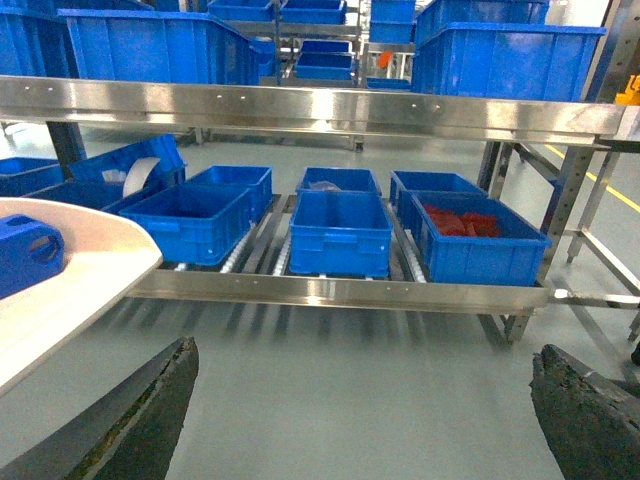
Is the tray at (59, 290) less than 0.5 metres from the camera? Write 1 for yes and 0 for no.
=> 1
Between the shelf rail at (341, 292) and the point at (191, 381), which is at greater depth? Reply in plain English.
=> Depth comparison of the shelf rail at (341, 292) and the point at (191, 381): the farther is the shelf rail at (341, 292).
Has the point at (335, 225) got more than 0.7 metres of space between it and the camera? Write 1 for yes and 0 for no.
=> 1
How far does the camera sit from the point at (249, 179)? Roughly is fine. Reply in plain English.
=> Along the camera's viewing axis, the point at (249, 179) is 2.05 metres out.
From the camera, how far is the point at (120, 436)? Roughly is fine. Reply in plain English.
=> From the lens, the point at (120, 436) is about 0.07 metres away.
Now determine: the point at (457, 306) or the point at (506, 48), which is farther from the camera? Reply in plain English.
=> Comparing the point at (506, 48) and the point at (457, 306), the more distant object is the point at (457, 306).
